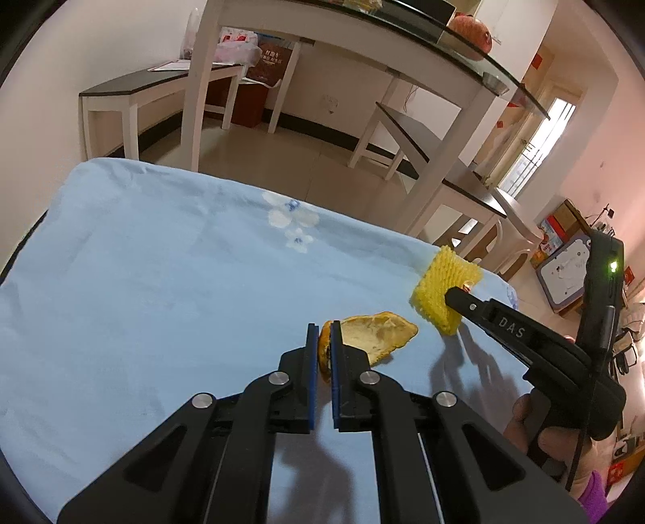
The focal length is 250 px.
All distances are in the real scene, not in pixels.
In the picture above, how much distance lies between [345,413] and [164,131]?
5.151 ft

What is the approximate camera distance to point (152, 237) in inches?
5.85

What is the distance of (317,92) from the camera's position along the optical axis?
4.452ft

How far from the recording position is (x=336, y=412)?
6.7cm

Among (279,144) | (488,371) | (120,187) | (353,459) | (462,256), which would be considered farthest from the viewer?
(279,144)

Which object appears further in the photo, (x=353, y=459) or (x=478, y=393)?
(x=478, y=393)

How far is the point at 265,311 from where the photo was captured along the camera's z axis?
0.154 m

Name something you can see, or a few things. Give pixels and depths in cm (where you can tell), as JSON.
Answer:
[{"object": "orange peel", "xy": [375, 337], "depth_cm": 14.0}, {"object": "net", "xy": [440, 288]}, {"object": "glass-topped table", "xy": [403, 44]}, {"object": "blue tablecloth", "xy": [169, 290], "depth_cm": 13.6}]

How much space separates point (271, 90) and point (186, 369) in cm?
166.0

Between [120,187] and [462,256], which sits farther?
[462,256]

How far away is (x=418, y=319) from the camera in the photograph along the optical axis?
0.629ft

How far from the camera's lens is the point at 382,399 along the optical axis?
0.213 ft

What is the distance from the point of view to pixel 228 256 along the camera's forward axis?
165 mm

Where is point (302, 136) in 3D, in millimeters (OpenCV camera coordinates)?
(-143, -896, 1548)

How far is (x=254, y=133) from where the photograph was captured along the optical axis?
136.7 centimetres

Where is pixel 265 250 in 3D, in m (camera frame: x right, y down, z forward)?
(-0.042, -0.011, 0.179)

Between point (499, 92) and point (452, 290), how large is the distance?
0.420 metres

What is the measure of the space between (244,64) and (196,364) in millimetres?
1556
